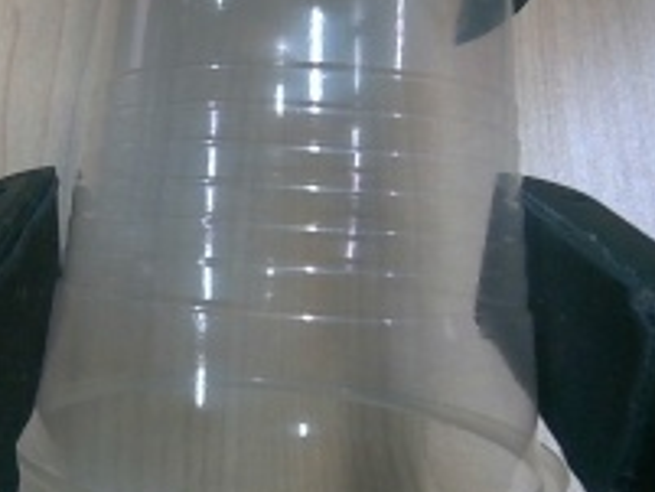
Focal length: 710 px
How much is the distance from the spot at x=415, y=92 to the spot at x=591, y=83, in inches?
About 4.6 in.

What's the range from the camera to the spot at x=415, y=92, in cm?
Depth: 8.2 cm.

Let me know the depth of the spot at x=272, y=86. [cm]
Approximately 7.9 cm.

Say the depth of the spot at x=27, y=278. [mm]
80 mm.

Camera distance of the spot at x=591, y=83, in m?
Approximately 0.184 m.

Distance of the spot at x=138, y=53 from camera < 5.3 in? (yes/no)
Yes

